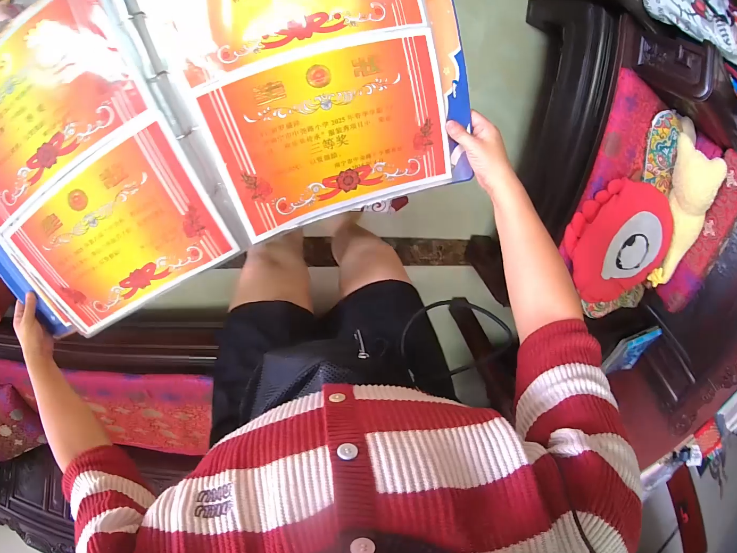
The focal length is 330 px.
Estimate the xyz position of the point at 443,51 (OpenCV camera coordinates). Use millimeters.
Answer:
(102, -276, 328)

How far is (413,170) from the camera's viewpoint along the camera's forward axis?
429mm

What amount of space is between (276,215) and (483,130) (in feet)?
0.986

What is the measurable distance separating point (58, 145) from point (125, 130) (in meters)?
0.092

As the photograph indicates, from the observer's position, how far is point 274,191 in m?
0.393

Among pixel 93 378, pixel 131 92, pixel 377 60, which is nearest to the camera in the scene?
pixel 131 92

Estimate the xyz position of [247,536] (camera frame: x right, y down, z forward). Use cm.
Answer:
(-6.8, 16.1, 14.4)

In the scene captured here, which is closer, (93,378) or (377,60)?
(377,60)

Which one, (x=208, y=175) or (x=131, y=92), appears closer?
(x=131, y=92)

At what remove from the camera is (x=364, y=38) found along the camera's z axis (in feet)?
0.984

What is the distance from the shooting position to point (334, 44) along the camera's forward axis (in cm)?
29.8

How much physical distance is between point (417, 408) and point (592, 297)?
2.639ft

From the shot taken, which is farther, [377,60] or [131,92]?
[377,60]

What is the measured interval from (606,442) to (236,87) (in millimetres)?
482

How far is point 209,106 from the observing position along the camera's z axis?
0.301 m

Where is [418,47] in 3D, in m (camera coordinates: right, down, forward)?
(0.070, -0.274, 0.321)

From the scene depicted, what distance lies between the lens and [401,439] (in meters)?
0.202

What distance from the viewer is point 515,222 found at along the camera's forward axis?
378 millimetres

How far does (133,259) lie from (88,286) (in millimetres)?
90

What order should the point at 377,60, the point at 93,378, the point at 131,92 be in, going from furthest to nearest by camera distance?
the point at 93,378, the point at 377,60, the point at 131,92

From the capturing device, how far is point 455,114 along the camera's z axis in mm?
388

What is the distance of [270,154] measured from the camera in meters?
0.365

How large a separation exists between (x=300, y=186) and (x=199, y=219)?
5.36 inches
